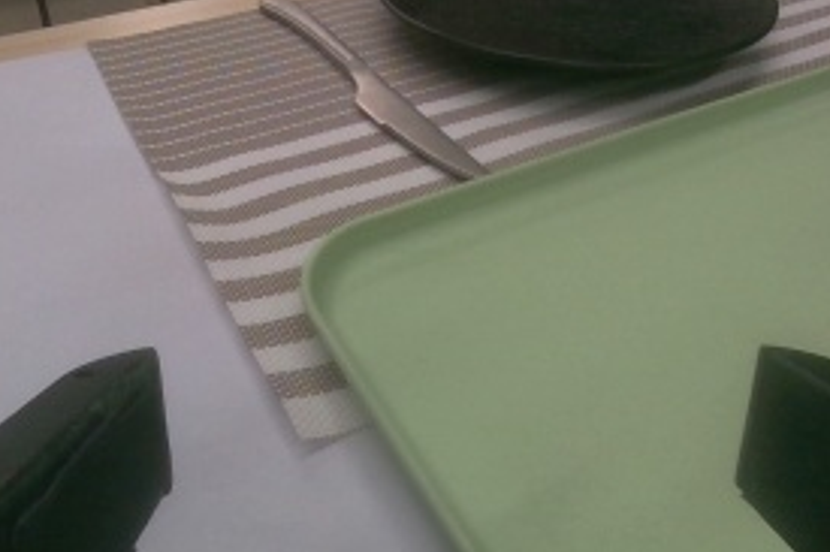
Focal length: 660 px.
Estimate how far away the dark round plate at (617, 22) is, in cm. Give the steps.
True size ≈ 17.8 cm
Opposite edges: (408, 21), (774, 21)
Size in the image = 774 - 408 = 366 px
Depth = focal length × true size / size in the image = 660 × 17.8 / 366 = 32.1 cm
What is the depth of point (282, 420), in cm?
18.2
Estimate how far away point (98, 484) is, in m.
0.073
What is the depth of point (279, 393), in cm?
18.7
